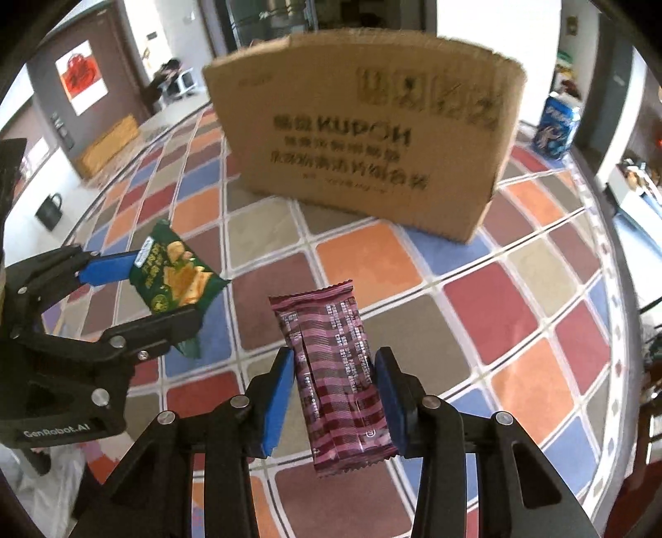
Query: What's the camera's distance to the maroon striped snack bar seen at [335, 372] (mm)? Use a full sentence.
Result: Seen from the camera, the maroon striped snack bar seen at [335, 372] lies at a depth of 112 millimetres.
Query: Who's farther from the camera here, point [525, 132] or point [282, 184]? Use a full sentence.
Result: In terms of distance to the camera, between point [525, 132] and point [282, 184] the larger belongs to point [525, 132].
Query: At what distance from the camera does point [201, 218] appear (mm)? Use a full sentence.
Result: The scene depth at point [201, 218] is 252 millimetres.
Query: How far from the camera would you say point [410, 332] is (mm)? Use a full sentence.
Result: The range from the camera to point [410, 332] is 165 millimetres.
